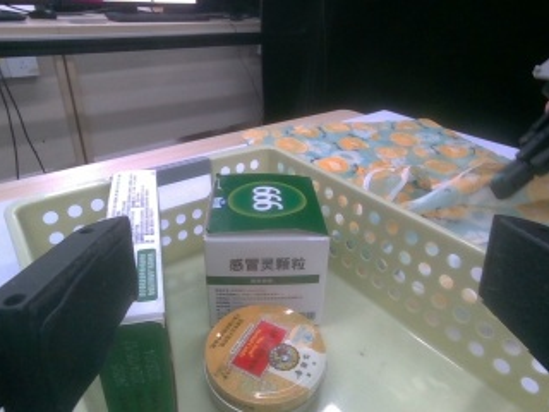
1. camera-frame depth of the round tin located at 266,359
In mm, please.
209
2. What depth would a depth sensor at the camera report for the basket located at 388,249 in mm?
263
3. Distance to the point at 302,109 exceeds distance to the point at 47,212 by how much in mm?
1368
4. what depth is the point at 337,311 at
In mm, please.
277
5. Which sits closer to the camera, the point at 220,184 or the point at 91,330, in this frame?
point at 91,330
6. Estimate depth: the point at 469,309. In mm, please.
224
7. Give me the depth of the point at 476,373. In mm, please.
230
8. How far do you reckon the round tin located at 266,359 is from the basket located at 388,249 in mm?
115
